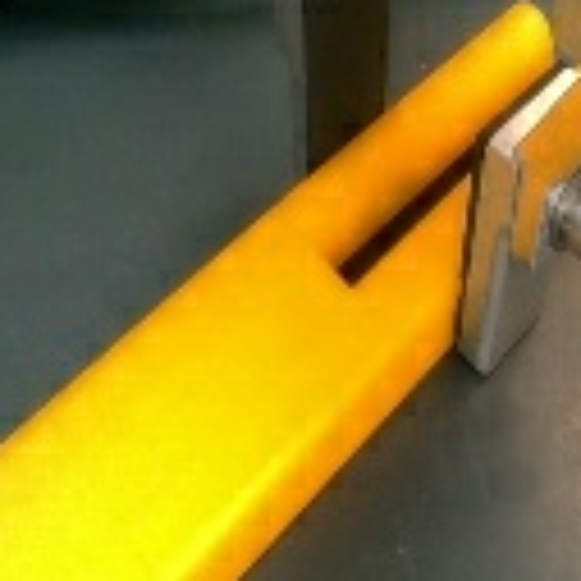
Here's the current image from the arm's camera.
> i need the depth for the surface at (x=523, y=29)
In cm, please. Reply in plain English.
Roughly 16.3 centimeters.
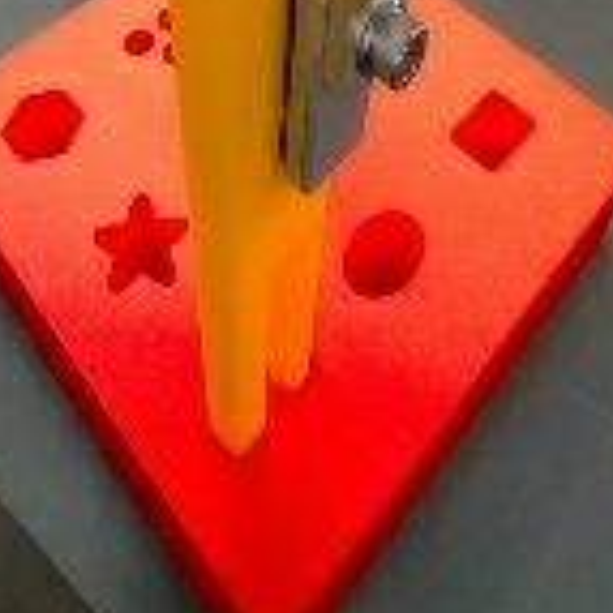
> i need the depth for the surface at (x=567, y=520)
In cm, please. Reply in plain English.
Roughly 27.3 centimeters.
